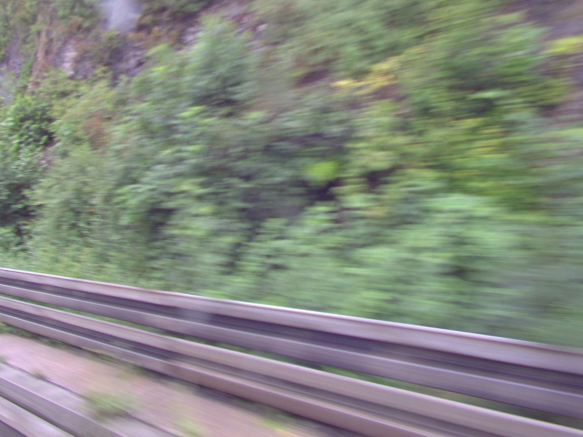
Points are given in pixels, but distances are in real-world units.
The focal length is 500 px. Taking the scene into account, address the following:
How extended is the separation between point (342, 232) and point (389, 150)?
3.87ft

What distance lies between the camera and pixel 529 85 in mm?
5823

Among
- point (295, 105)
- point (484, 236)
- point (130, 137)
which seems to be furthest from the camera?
point (130, 137)

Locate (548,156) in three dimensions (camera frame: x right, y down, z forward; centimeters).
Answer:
(252, -59, 525)

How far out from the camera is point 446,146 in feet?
18.1

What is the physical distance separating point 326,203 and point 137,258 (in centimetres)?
344

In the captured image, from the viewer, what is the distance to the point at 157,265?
6439mm

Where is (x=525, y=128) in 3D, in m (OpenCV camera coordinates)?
(2.31, -0.87, 5.24)

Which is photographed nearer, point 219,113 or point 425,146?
point 425,146

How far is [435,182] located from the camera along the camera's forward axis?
509 cm

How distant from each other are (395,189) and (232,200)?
204 centimetres

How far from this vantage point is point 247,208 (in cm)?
633

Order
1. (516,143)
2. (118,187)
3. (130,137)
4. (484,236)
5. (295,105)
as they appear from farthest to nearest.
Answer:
1. (130,137)
2. (118,187)
3. (295,105)
4. (516,143)
5. (484,236)

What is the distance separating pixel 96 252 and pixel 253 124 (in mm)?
3378

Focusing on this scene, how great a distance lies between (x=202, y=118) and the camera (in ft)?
21.3

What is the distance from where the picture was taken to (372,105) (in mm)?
6338

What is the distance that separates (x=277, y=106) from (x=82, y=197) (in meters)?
4.36

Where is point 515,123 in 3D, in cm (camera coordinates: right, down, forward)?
(253, -105, 599)

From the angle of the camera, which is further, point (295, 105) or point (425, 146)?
point (295, 105)

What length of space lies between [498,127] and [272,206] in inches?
103

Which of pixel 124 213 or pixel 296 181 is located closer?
pixel 296 181

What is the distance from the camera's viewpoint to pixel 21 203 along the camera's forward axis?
10.7 meters

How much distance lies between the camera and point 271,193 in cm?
574
